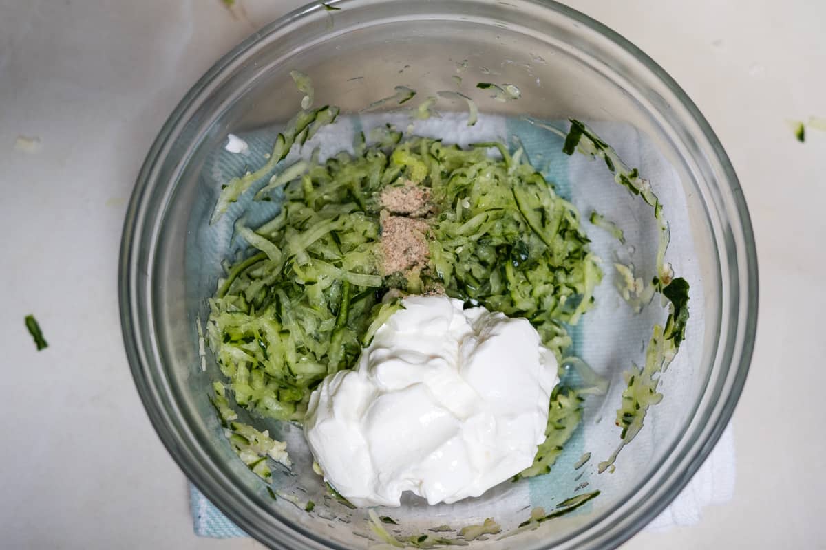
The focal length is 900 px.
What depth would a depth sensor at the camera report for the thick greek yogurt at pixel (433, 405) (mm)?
319
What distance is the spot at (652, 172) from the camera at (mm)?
359
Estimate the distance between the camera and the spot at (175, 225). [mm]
344
